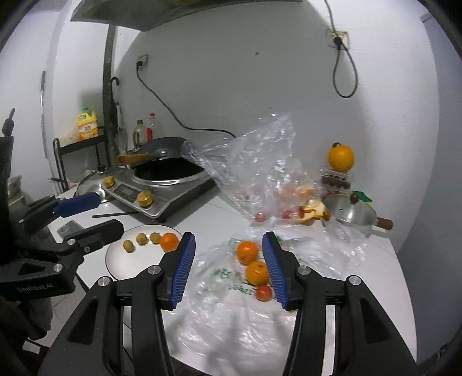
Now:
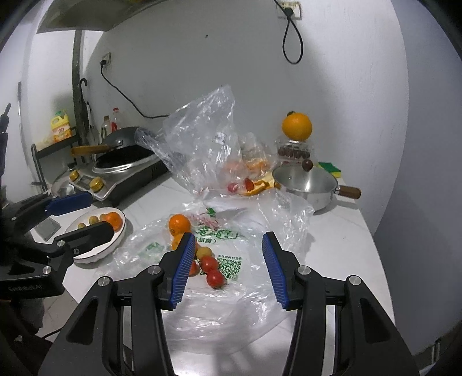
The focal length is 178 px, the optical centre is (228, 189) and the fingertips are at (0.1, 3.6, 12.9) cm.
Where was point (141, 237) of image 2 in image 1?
[207, 262]
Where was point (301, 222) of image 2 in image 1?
[363, 254]
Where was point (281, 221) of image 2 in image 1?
[342, 251]
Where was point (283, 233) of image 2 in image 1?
[344, 262]
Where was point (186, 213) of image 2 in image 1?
[253, 240]
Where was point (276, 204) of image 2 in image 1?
[338, 236]
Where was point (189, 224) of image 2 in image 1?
[257, 252]
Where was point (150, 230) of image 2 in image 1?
[214, 255]
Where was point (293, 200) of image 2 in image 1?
[351, 232]
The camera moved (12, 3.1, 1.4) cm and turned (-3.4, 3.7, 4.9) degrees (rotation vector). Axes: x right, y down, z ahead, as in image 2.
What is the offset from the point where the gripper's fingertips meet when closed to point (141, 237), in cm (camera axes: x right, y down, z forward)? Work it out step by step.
Match in image 1: (207, 262)
Lens distortion: too large to triangulate
Depth by eye ≈ 31.1 cm
Right of the camera ≈ -17.0 cm
Down from the camera ≈ 9.4 cm
Offset = (right, down, depth) − fingertips = (-17.0, 9.4, 31.1) − (0.1, 3.6, 12.9) = (-17.1, 5.8, 18.2) cm
Between the fingers? no
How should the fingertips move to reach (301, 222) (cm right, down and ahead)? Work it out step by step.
Match in image 1: (363, 254)
Lens distortion: too large to triangulate
Depth by eye ≈ 23.2 cm
Right of the camera ≈ 10.4 cm
Down from the camera ≈ 4.7 cm
Offset = (right, down, depth) − fingertips = (10.4, 4.7, 23.2) − (0.1, 3.6, 12.9) = (10.3, 1.1, 10.3) cm
Between the fingers? no
